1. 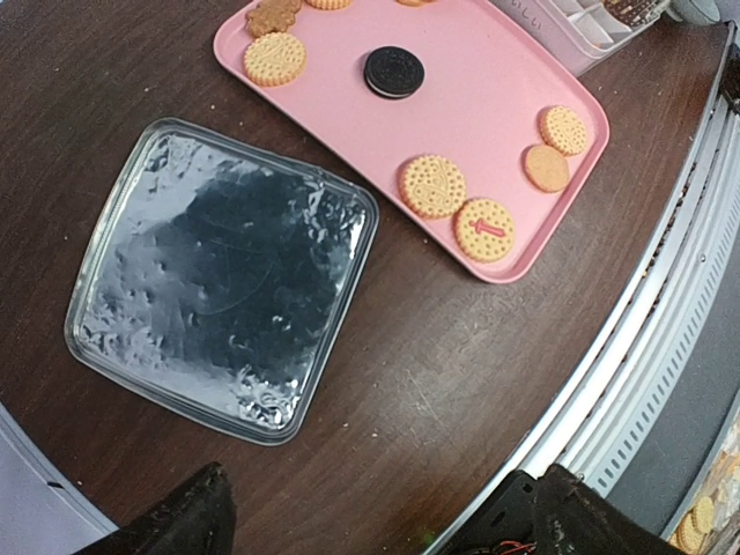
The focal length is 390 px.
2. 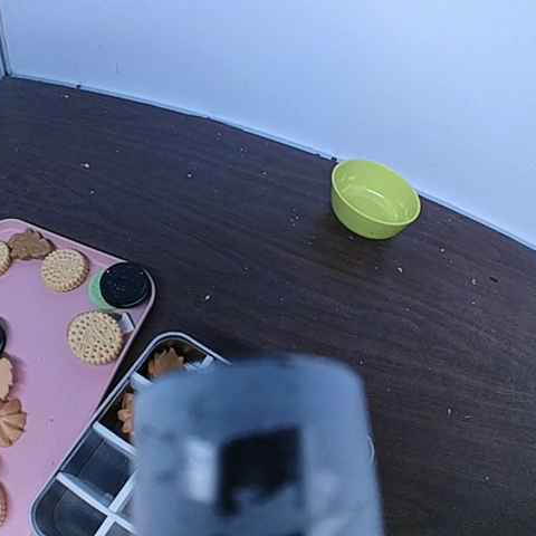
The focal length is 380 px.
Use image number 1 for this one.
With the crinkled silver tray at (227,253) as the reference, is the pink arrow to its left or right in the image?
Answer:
right
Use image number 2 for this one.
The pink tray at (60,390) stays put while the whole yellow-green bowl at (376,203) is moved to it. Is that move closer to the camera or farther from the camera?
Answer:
closer
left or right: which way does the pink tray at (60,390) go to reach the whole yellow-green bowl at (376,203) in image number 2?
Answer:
right
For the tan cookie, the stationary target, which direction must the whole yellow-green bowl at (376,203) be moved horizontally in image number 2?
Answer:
left
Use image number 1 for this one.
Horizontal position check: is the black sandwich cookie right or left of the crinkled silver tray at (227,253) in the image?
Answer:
right
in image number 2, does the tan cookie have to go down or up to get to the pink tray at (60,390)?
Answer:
down
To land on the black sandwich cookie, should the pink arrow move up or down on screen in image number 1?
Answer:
up
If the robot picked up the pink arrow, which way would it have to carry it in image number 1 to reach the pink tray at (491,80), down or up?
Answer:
up
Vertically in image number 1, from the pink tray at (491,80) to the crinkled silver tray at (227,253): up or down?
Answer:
down
